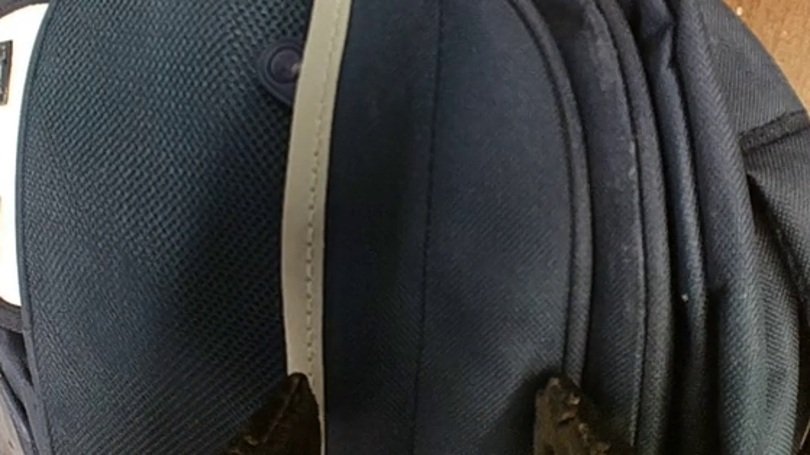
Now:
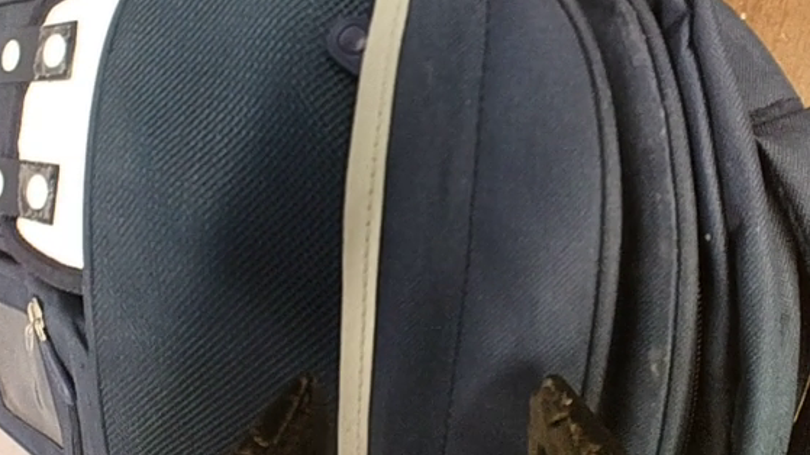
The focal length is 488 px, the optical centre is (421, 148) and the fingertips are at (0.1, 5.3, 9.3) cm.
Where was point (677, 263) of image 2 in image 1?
[644, 325]
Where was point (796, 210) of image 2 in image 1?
[796, 257]
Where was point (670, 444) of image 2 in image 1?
out of view
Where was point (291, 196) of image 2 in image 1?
[226, 242]
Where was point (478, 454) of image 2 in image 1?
out of view
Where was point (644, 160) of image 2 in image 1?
[609, 204]
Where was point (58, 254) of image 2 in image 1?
[3, 292]
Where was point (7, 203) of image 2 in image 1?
out of view
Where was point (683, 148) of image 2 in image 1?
[656, 191]
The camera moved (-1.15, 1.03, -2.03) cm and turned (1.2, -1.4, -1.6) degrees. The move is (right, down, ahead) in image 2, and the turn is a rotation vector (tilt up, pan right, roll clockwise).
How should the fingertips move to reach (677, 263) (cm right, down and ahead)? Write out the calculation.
Match in image 1: (644, 325)
Lens distortion: too large to triangulate
Depth by eye ≈ 9.7 cm
Right of the camera ≈ 5.7 cm
Down from the camera ≈ 2.6 cm
From the fingertips = (right, down, depth) - fingertips = (5.7, 2.6, 9.7) - (0.1, 5.3, 9.3) = (5.6, -2.7, 0.4) cm
Would the fingertips close on that exact spot? no
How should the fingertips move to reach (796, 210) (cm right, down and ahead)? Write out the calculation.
Match in image 1: (796, 257)
Lens distortion: too large to triangulate
Depth by eye ≈ 9.5 cm
Right of the camera ≈ 9.2 cm
Down from the camera ≈ 1.5 cm
From the fingertips = (right, down, depth) - fingertips = (9.2, 1.5, 9.5) - (0.1, 5.3, 9.3) = (9.1, -3.8, 0.2) cm
Would the fingertips close on that exact spot? no
